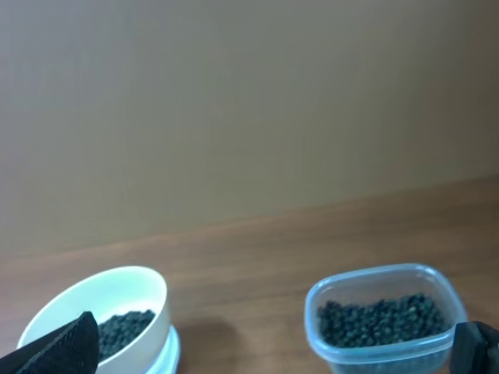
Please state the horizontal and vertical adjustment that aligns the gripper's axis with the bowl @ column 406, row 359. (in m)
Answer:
right 0.117m and down 0.209m
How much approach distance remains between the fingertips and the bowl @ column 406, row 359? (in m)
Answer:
approx. 0.186m
